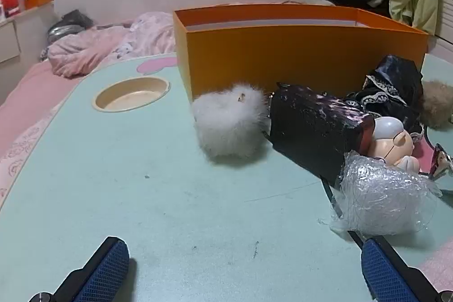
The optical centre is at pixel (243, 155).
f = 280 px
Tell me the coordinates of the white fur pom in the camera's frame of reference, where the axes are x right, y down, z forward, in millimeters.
(-9, -22, 167)
